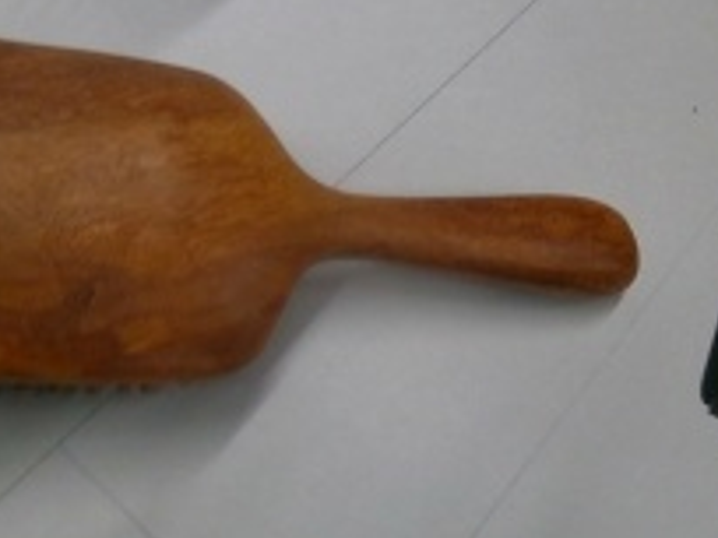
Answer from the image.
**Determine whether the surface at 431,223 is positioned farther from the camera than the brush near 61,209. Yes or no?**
Yes.

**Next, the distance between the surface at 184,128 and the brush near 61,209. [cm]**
3.6 centimeters.

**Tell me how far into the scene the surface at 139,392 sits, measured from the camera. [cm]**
19.0 centimeters.

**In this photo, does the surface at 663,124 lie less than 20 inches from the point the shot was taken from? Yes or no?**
Yes.

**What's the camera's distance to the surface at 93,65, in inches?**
7.1 inches.

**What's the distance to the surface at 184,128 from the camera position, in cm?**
17.7 centimeters.

